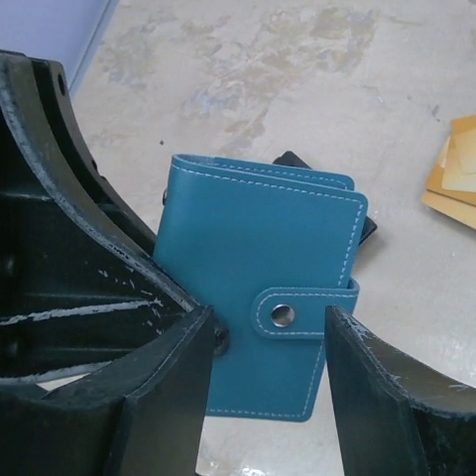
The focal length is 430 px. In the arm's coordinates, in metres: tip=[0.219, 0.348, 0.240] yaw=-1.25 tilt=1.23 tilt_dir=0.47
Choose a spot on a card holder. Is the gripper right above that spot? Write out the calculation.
Card holder: at (263, 220)
Spot straight below the gripper: (294, 334)
Gap right in the image: about -0.001 m
Gap up in the image: about 0.037 m
Image right, in the arm's axes = (cos(yaw), sin(yaw)) = (cos(-1.25), sin(-1.25)) = (0.315, -0.949)
Image up, in the arm's axes = (-sin(yaw), cos(yaw)) = (0.949, 0.315)
Move = gap right * image right + gap up * image up = -0.001 * (0.315, -0.949) + 0.037 * (0.949, 0.315) = (0.035, 0.013) m
Target = tip + move = (0.219, 0.348) + (0.035, 0.013) = (0.254, 0.361) m
Length of the move = sqrt(0.035^2 + 0.013^2) = 0.037 m
Lined up (within 0.02 m)? 0.037 >= 0.02, so no
